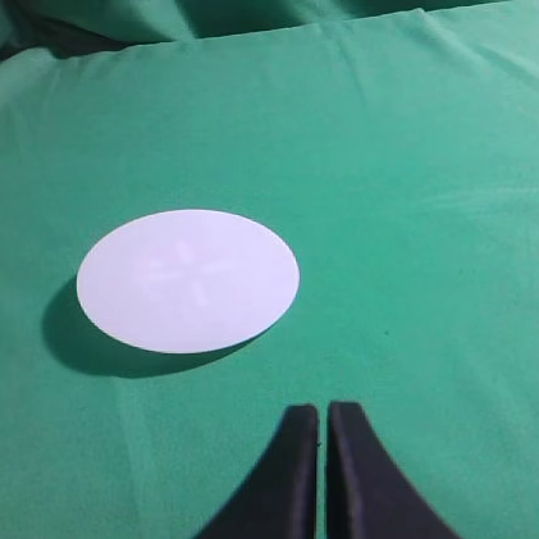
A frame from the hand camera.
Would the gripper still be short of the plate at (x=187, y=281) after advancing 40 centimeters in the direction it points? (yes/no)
No

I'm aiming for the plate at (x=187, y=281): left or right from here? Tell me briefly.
From what I can see, left.

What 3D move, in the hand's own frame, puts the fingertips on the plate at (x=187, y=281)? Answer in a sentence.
You'd move 7.2 centimeters to the left, 4.8 centimeters down and 22.0 centimeters forward.

